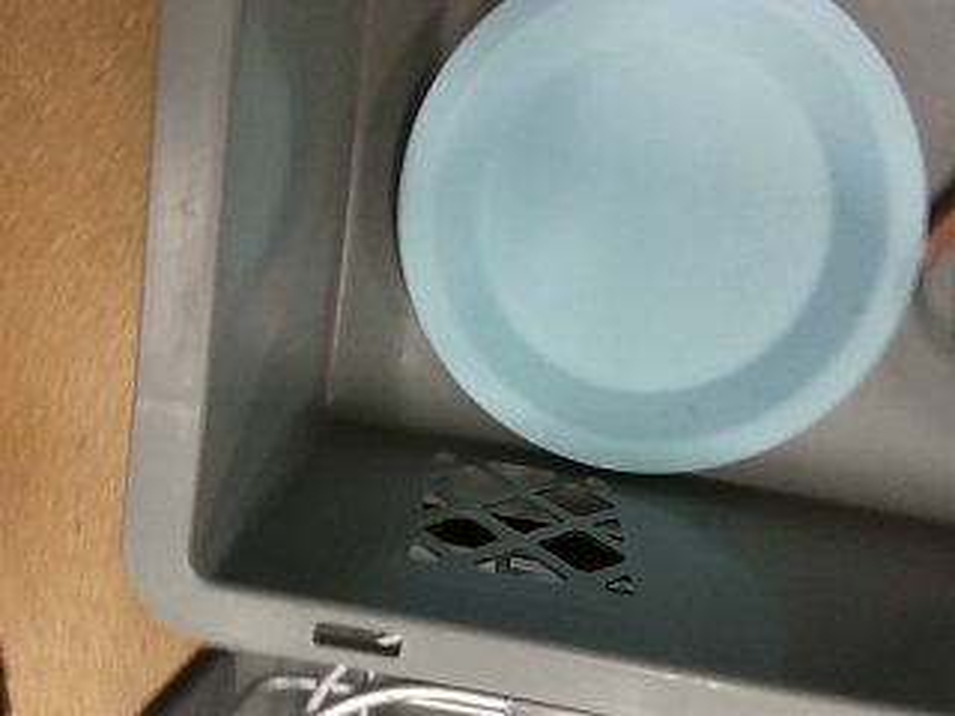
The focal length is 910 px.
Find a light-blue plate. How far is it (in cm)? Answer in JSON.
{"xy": [661, 216], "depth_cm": 30.2}
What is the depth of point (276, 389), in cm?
25.3
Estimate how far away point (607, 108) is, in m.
0.30
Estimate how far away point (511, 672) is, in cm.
21.3
